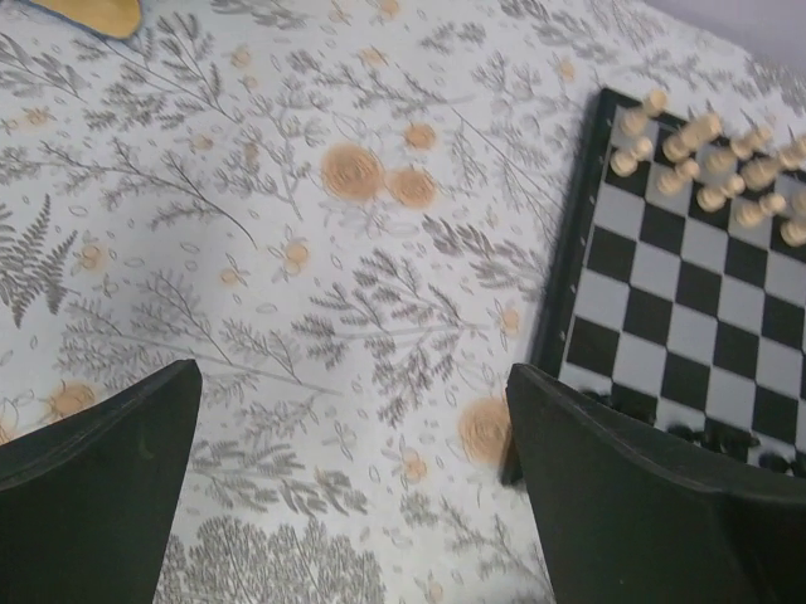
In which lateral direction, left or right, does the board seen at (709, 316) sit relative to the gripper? Right
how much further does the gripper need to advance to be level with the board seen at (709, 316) 13.7 centimetres
